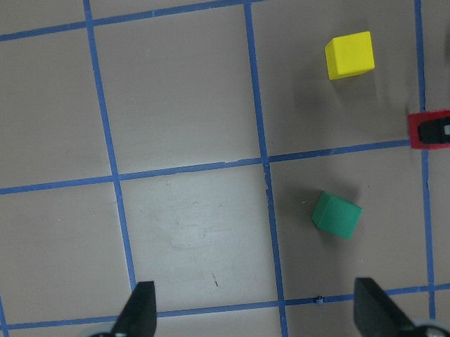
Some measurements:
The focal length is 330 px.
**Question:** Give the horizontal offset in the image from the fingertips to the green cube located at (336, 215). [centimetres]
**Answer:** It's 14.0cm to the right.

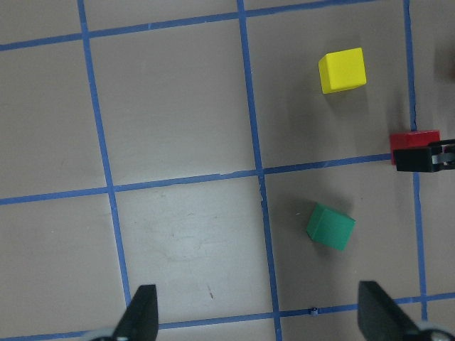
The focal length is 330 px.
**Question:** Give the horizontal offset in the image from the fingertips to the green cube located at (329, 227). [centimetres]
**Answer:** It's 12.9cm to the right.

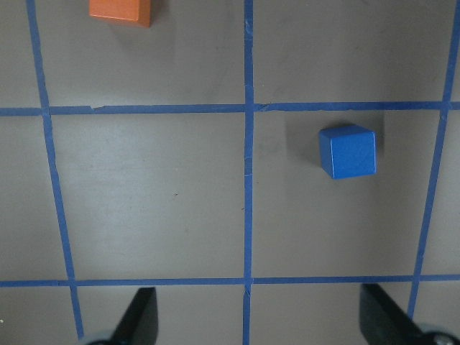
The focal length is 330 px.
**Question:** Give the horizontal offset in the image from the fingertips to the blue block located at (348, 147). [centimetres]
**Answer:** It's 11.6cm to the right.

